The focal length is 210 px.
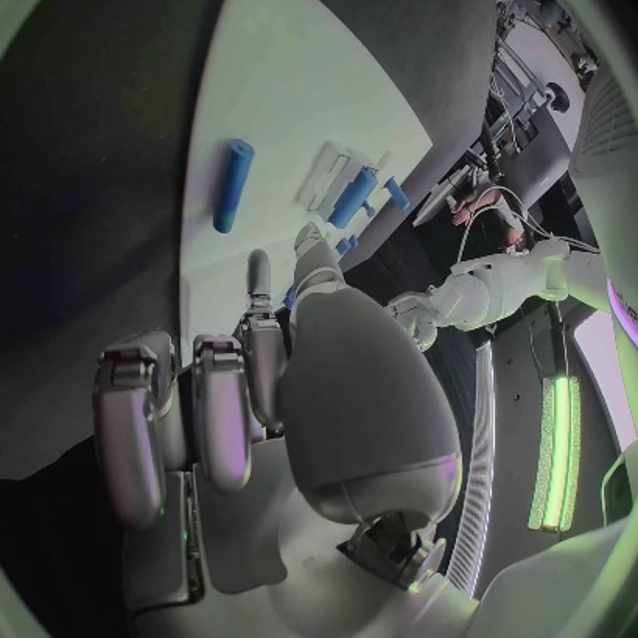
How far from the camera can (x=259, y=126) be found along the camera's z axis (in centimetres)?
9.8

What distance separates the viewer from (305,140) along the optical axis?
0.131 m

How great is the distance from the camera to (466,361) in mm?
2380

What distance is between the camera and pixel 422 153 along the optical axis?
0.299 metres

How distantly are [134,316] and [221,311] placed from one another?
0.399 feet

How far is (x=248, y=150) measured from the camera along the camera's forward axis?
0.304 ft

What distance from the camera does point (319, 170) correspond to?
16.1cm

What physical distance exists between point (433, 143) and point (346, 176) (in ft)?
0.887

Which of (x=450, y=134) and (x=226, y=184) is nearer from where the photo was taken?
(x=226, y=184)

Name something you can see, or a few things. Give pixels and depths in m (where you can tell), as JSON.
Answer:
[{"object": "cylinder", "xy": [231, 184], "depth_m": 0.098}, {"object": "board", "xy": [291, 67]}]

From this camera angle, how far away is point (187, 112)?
0.216ft

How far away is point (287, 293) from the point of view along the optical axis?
0.390 m

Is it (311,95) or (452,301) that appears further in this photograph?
(452,301)

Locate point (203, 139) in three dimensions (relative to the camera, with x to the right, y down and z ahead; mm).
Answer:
(-57, -73, 80)

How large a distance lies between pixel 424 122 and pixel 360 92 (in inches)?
6.58

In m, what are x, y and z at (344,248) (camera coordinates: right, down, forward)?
(0.045, -0.097, 0.353)

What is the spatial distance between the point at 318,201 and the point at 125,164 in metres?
0.157

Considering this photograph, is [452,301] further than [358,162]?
Yes
